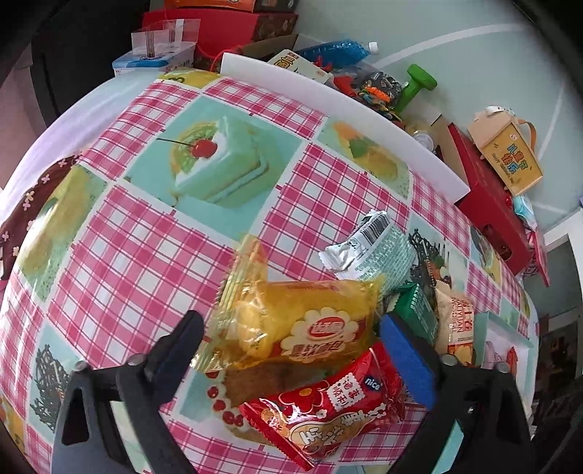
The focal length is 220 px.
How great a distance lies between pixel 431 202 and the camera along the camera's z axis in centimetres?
23.0

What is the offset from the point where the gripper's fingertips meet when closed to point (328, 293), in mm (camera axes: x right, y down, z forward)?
(19, -13, -20)

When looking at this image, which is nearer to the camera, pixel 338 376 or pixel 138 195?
pixel 338 376

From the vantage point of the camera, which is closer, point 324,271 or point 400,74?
point 324,271

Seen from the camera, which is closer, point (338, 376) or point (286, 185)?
point (338, 376)

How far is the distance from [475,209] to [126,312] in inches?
20.00

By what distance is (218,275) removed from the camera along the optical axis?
141mm

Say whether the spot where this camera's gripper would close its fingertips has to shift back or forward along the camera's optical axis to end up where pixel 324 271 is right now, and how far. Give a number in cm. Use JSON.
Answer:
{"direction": "forward", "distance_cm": 3.5}

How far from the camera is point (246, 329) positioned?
93mm

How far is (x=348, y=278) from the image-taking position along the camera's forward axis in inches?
6.15

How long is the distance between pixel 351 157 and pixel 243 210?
0.12 m

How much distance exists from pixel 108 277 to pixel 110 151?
114 millimetres

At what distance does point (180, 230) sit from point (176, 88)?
0.552 feet

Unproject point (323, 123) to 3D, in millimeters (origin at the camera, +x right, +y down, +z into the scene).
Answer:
(35, -135, 209)

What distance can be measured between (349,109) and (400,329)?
25.8 centimetres

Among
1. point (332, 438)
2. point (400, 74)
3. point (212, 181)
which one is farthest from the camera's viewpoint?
point (400, 74)

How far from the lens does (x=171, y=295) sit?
0.415 feet

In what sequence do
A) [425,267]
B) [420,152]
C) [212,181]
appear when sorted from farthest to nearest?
1. [420,152]
2. [425,267]
3. [212,181]

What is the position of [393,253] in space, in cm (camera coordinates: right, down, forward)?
(7.8, 0.2, 15.7)

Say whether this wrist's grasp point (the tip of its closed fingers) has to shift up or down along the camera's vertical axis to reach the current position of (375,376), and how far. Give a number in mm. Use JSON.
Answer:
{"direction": "down", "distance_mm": 29}

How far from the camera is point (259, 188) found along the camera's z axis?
16.9cm

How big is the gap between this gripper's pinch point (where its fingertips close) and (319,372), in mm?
53

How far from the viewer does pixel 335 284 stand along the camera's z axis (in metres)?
0.12

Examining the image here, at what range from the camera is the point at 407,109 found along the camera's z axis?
0.42m

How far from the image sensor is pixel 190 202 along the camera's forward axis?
5.92 inches

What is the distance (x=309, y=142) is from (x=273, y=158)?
0.140ft

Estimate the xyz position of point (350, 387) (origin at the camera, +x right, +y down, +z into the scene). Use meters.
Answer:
(0.030, 0.069, 0.095)
